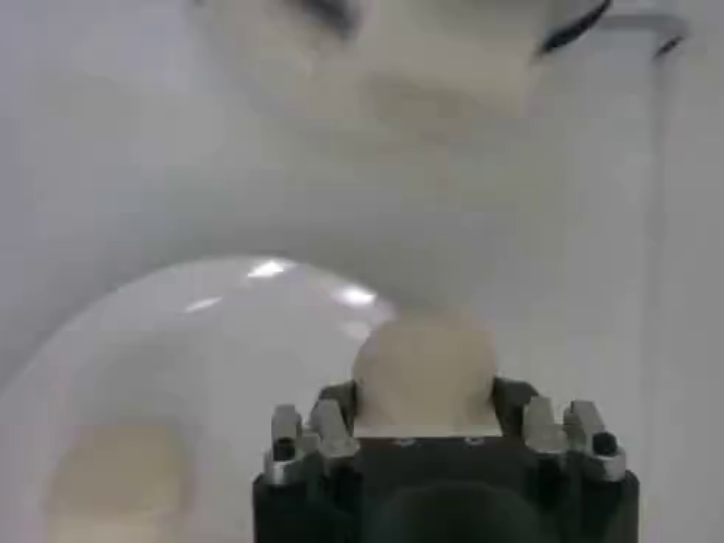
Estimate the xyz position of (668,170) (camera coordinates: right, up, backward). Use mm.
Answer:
(271, 89, -401)

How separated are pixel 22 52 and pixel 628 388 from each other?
0.492 m

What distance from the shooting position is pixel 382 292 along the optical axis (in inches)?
13.46

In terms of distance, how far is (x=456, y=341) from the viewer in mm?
191

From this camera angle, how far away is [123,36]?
1.075 ft

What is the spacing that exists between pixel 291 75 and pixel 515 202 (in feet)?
0.628

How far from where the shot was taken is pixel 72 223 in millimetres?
312

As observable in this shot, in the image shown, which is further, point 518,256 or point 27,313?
point 518,256

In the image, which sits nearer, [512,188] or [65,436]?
[65,436]

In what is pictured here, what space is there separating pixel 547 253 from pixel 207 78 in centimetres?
28.0

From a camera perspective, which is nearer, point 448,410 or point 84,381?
point 448,410

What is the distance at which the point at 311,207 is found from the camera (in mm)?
340

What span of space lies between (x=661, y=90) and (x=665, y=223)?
0.395 feet

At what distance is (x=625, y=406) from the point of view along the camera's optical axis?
0.374 meters

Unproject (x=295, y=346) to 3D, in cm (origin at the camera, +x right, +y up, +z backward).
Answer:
(-4.3, -5.0, -32.6)

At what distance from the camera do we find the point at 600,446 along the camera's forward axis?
0.420ft

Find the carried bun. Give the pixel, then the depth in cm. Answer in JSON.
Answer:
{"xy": [426, 369], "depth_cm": 18.5}

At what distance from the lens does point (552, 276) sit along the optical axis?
0.372m
